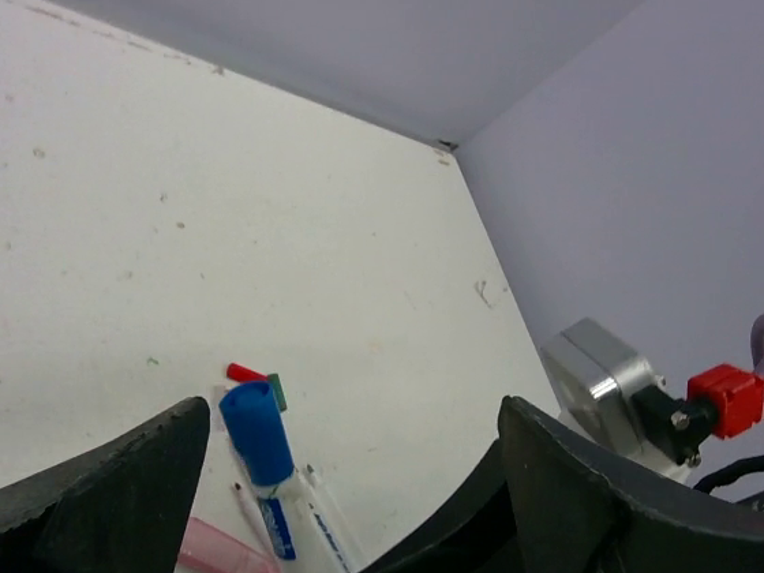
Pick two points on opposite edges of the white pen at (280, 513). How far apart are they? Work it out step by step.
Physical size ≈ 1.4 cm
Edge pixels: (264, 519), (307, 505)
Size in pixels = √((307 - 264)² + (519 - 505)²) = 45 px
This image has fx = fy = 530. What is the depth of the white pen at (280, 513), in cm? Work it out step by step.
Depth = focal length × physical size / size in pixels = 530 × 1.4 / 45 = 16.5 cm
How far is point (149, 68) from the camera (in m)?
0.49
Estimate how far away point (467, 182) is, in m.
0.95
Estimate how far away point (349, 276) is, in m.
0.56
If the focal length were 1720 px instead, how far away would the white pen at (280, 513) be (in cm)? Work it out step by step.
Depth = focal length × physical size / size in pixels = 1720 × 1.4 / 45 = 53.5 cm
